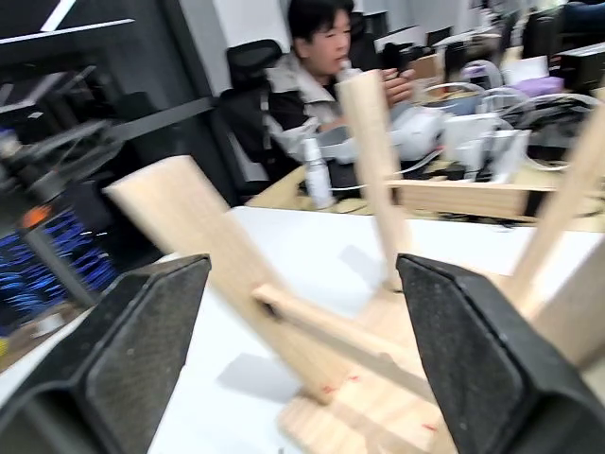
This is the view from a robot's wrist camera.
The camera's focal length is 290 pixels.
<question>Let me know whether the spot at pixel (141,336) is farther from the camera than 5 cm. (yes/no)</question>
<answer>yes</answer>
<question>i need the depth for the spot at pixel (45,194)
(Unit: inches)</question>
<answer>7.8 in</answer>
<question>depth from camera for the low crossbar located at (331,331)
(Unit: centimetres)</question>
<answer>18.1 cm</answer>
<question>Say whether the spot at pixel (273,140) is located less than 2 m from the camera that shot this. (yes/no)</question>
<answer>yes</answer>
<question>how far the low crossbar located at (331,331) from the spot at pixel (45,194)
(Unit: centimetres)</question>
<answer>21.5 cm</answer>
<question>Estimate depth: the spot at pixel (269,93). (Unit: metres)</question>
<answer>1.028 m</answer>
